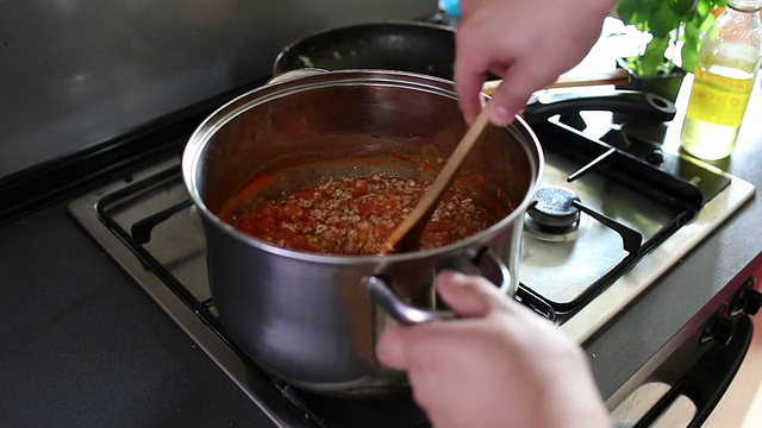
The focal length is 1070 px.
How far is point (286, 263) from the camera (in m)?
0.646
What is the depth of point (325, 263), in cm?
63.4
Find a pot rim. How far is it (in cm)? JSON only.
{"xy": [350, 80], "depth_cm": 83.8}
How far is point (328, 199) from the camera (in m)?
0.900
